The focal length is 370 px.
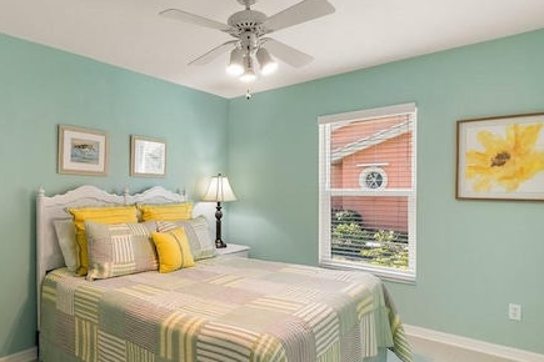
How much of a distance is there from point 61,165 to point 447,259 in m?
3.32

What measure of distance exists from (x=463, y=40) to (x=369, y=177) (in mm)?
1352

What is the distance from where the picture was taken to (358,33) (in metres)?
2.86

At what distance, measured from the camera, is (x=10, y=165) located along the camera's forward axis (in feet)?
8.30

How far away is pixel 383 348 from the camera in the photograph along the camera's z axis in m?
2.57

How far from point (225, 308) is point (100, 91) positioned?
2.36m

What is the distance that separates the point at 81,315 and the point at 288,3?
2.35 m

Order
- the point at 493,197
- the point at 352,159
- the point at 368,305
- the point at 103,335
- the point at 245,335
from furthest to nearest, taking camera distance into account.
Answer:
the point at 352,159
the point at 493,197
the point at 368,305
the point at 103,335
the point at 245,335

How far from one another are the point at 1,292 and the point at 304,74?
129 inches

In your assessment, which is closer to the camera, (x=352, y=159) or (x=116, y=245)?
(x=116, y=245)

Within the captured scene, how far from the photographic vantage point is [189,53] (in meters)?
3.07

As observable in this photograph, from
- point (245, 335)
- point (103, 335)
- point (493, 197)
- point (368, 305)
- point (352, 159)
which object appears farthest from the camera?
point (352, 159)

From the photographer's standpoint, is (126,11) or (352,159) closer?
(126,11)

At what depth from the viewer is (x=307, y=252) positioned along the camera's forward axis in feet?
13.1

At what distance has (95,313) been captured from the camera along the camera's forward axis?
2064 mm

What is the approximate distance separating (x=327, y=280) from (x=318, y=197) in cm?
153

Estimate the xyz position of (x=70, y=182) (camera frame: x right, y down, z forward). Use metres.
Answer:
(-1.72, 0.02, 2.93)

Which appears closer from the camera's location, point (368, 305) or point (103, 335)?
point (103, 335)

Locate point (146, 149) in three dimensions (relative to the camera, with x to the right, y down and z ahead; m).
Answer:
(-1.27, -0.32, 3.57)

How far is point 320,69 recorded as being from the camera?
367 centimetres

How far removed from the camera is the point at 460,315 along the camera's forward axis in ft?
10.6

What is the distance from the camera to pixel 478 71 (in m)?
3.18

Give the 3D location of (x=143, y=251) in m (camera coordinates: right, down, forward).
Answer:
(-0.98, 0.53, 2.65)
